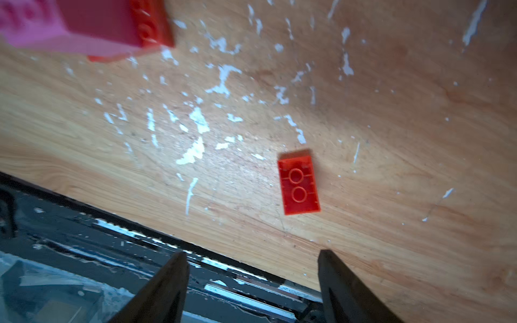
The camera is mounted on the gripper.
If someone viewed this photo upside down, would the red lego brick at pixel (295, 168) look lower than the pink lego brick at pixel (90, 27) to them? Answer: no
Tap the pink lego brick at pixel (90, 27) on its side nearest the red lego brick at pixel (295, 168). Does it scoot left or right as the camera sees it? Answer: left
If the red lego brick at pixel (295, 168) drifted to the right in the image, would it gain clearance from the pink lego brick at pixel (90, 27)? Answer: yes
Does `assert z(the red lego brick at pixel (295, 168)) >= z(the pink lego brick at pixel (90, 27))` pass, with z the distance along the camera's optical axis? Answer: yes
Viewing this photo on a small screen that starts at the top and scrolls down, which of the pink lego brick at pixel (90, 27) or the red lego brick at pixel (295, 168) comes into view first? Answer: the pink lego brick
